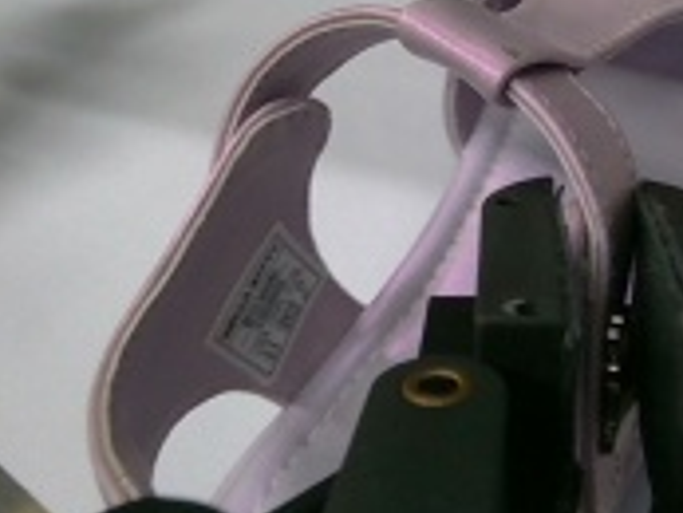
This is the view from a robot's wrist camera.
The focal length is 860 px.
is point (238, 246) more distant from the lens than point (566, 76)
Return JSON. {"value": true}
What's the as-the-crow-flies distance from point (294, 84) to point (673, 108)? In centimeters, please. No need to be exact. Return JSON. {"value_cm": 7}
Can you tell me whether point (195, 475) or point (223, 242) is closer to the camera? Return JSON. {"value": "point (223, 242)"}
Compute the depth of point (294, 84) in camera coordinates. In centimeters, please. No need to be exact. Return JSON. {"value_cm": 15}
